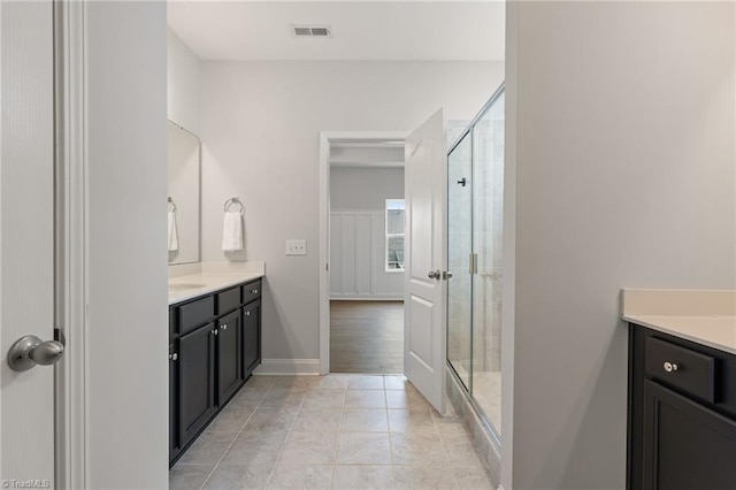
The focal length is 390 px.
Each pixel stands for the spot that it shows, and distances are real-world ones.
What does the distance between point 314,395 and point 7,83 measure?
2.58 metres

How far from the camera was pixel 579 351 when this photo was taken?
55.5 inches

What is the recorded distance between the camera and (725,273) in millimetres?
1395

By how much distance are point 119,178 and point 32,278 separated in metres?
0.35

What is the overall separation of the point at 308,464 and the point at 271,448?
0.87 feet

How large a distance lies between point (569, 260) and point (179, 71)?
2.98m

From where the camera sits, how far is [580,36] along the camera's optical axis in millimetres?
1395

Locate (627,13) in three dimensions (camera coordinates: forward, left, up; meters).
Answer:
(1.39, -0.92, 0.82)

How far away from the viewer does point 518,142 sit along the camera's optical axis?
1.40 m

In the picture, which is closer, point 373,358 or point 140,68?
point 140,68

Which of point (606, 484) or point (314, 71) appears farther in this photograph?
point (314, 71)

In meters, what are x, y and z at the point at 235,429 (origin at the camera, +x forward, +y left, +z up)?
(2.30, 0.78, -1.08)

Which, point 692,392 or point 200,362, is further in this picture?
point 200,362

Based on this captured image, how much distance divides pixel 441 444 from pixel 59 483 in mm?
1783

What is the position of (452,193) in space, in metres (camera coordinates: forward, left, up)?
(3.04, -0.66, 0.40)

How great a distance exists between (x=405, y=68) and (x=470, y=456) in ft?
9.47

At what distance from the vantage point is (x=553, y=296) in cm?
141

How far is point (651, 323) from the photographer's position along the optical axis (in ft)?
4.17

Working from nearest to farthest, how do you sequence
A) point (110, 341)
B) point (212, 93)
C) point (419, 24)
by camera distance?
point (110, 341) < point (419, 24) < point (212, 93)

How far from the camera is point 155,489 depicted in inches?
47.1

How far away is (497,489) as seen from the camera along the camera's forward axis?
1722mm

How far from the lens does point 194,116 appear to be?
10.6ft

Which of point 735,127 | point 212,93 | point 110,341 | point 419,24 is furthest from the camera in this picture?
point 212,93
